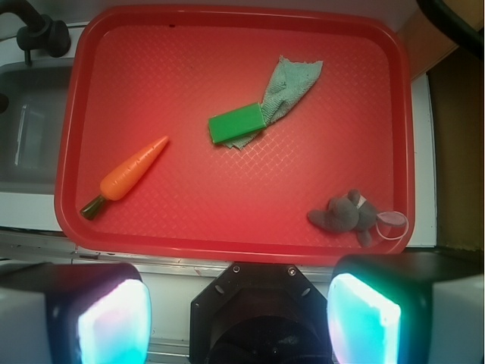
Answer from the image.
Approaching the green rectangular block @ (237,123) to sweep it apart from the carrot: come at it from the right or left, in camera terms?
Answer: left
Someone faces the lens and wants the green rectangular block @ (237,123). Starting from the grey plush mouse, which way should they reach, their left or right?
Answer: right
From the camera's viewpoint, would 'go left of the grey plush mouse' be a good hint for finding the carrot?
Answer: yes
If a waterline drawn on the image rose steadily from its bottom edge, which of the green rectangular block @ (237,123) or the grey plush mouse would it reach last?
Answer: the green rectangular block
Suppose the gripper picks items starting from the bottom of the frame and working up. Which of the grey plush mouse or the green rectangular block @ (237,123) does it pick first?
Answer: the grey plush mouse
